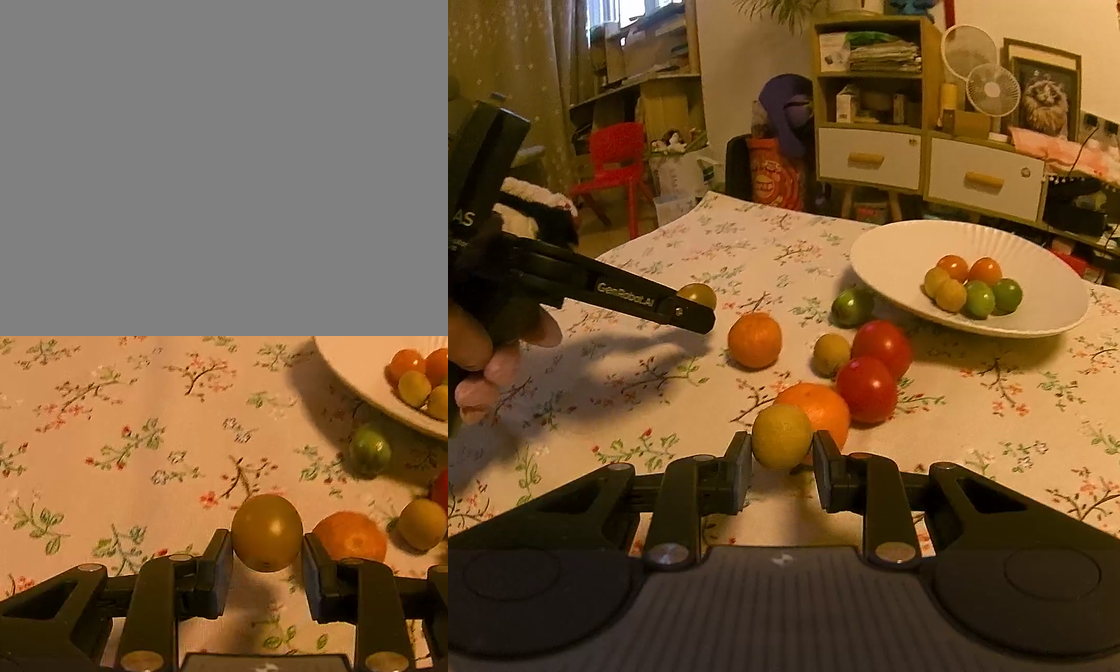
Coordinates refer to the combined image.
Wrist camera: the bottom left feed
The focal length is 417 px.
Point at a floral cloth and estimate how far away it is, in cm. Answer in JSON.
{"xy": [55, 411], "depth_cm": 25.1}
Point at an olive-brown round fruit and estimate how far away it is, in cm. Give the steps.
Pixel: (267, 532)
Opposite edges: (267, 493), (267, 572)
Span in pixels = 572 - 493 = 79 px
Real span ≈ 2.8 cm
Depth = focal length · real span / span in pixels = 417 · 2.8 / 79 = 14.8 cm
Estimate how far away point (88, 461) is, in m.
0.225
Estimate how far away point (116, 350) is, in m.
0.317
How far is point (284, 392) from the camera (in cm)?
29.6
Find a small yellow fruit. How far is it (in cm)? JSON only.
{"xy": [423, 523], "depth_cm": 20.4}
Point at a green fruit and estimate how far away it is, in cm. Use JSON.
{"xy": [369, 449], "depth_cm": 24.1}
